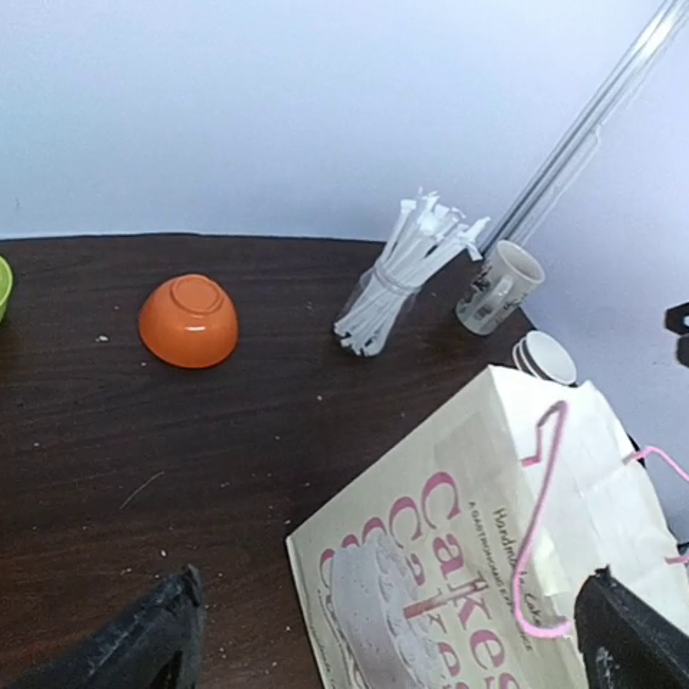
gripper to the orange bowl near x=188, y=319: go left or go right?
left

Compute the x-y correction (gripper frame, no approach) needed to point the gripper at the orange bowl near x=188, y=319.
0.210 meters left, 0.074 meters down

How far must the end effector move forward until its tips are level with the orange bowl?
0.376 meters

